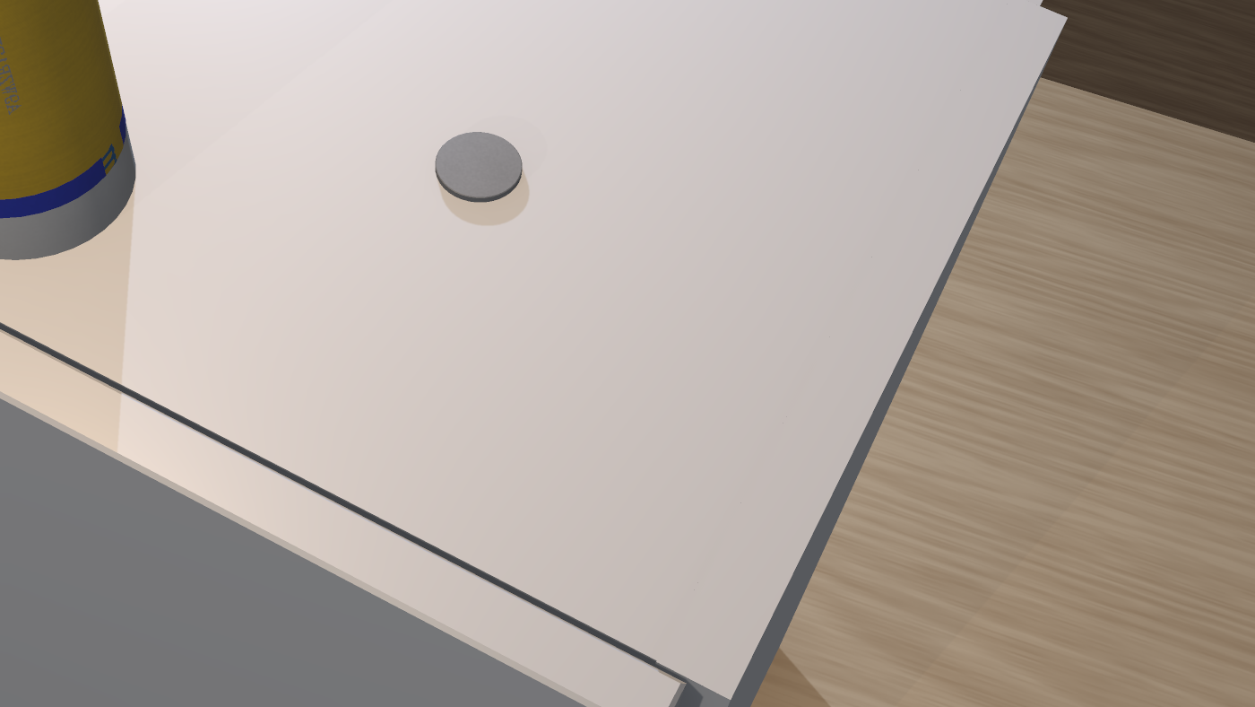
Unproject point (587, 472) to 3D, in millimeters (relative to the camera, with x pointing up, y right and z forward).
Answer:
(-25, -9, 336)

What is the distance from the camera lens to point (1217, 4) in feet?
6.65

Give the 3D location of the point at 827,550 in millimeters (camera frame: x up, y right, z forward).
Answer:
(-103, 105, 819)

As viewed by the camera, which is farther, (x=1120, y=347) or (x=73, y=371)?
(x=1120, y=347)

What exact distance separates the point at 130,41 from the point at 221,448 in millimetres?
121

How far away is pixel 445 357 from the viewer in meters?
0.35

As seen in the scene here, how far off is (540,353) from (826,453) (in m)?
0.07

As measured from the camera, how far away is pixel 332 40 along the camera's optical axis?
399 mm

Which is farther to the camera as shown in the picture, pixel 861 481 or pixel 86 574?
pixel 861 481

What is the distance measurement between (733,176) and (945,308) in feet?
1.81

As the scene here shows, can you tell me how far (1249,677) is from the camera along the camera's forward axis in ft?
2.64

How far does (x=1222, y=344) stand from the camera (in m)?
0.92

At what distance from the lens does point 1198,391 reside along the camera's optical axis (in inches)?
35.53

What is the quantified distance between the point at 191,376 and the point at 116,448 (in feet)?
0.07

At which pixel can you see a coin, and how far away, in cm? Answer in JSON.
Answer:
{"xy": [478, 167], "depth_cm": 37.8}

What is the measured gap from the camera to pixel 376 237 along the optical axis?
0.36m

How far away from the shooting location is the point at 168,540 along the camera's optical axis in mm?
350

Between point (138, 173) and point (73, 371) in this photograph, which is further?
point (138, 173)
